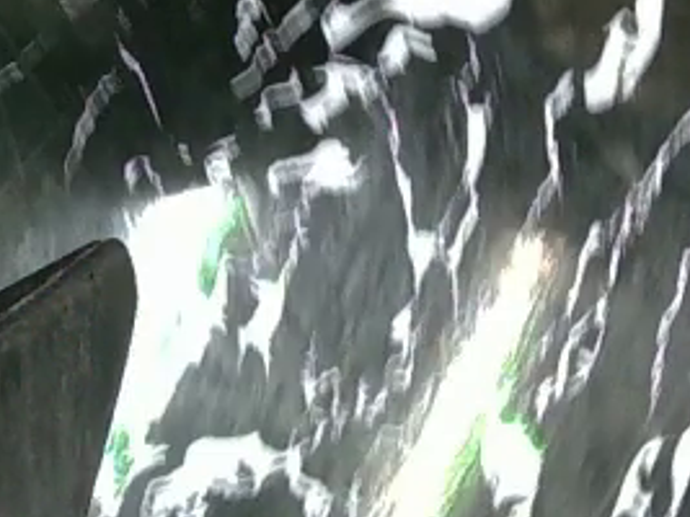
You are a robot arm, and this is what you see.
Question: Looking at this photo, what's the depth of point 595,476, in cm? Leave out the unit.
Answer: 30.0

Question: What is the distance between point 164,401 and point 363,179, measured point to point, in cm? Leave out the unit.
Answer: 7.1

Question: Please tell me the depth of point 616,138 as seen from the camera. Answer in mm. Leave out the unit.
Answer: 269

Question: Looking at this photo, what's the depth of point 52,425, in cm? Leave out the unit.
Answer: 12.4

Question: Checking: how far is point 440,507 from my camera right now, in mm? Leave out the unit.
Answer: 285

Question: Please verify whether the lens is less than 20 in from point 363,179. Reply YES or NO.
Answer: YES

